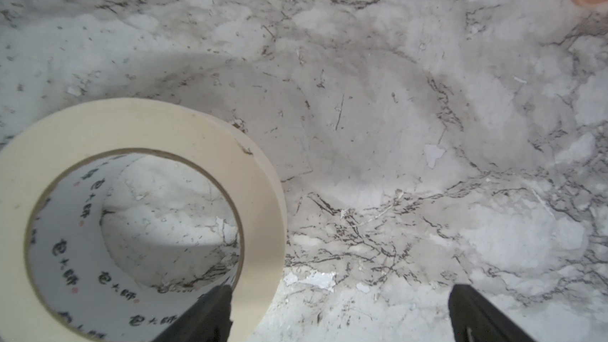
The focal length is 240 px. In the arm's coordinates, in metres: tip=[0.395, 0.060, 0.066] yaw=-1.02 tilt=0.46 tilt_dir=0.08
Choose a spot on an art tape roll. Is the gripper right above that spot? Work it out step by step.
Art tape roll: at (78, 328)
Where the gripper would land: (315, 248)
Gap right in the picture ~ -0.101 m
Gap up in the picture ~ -0.010 m
Picture right, in the arm's axes = (cos(yaw), sin(yaw)) = (cos(-1.02), sin(-1.02)) = (0.523, -0.852)
Picture up, in the arm's axes = (-sin(yaw), cos(yaw)) = (0.852, 0.523)
Move = gap right * picture right + gap up * picture up = -0.101 * (0.523, -0.852) + (-0.010) * (0.852, 0.523) = (-0.061, 0.081) m
New position = tip + move = (0.395, 0.060) + (-0.061, 0.081) = (0.334, 0.141) m
Length of the move = sqrt((-0.061)**2 + 0.081**2) = 0.101 m
Lined up (within 0.02 m)? 0.101 >= 0.02, so no
